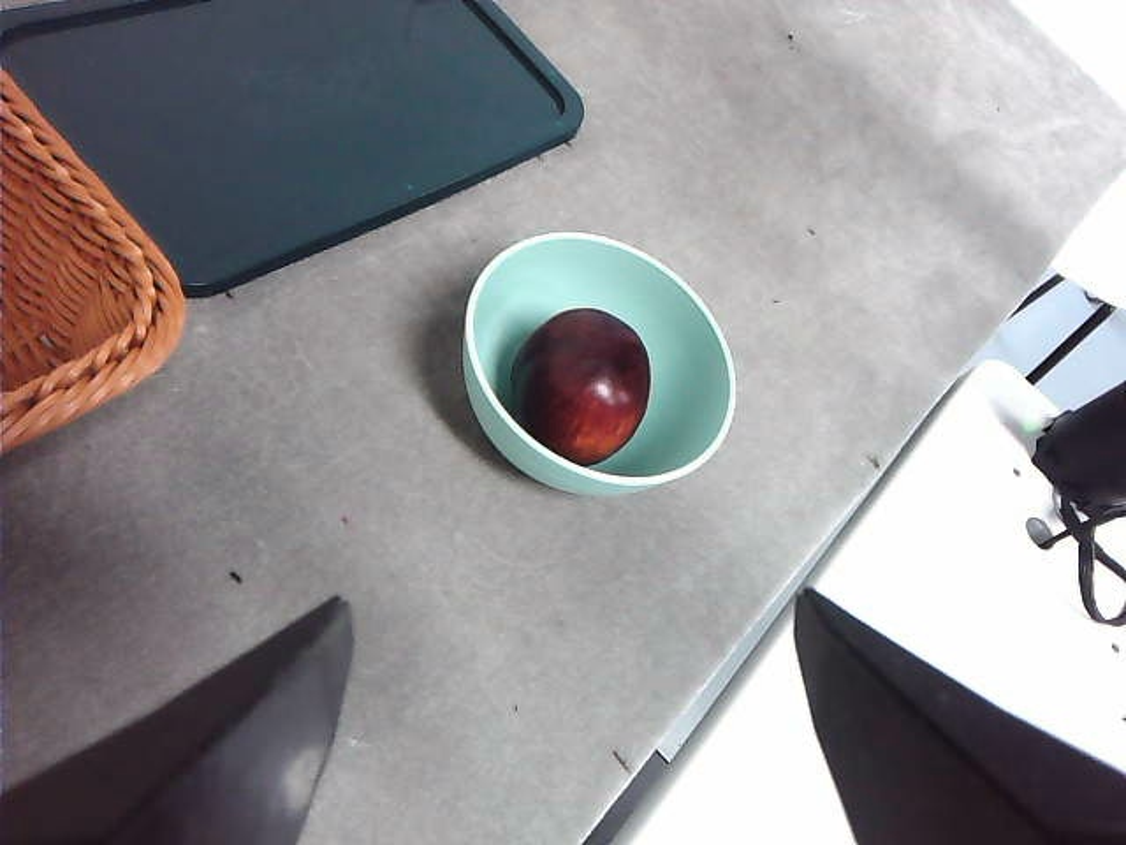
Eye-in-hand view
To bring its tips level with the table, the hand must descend 19.0 cm.
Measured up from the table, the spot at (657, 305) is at 3.8 cm.
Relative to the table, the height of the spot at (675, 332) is 3.6 cm.
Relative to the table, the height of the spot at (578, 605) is 0.0 cm.
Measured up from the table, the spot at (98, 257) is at 5.5 cm.
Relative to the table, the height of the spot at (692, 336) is 4.3 cm.
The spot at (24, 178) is 5.3 cm above the table.
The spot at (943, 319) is 0.0 cm above the table.
